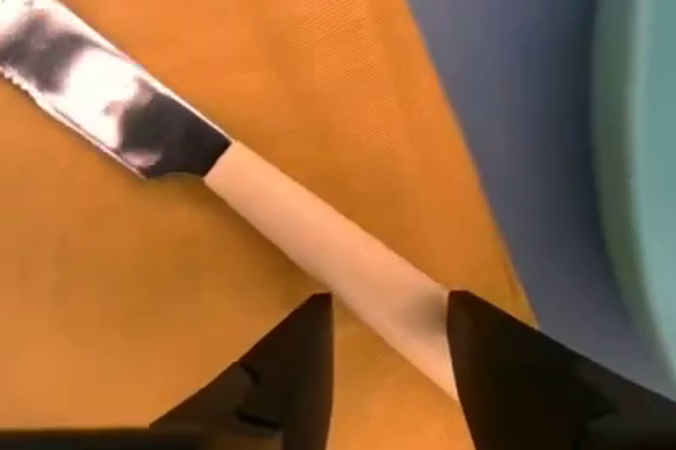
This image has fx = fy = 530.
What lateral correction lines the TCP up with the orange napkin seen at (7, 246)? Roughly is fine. 7 cm to the left
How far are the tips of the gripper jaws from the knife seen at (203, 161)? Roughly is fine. 5 cm
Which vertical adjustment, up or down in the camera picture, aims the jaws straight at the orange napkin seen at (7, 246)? Up
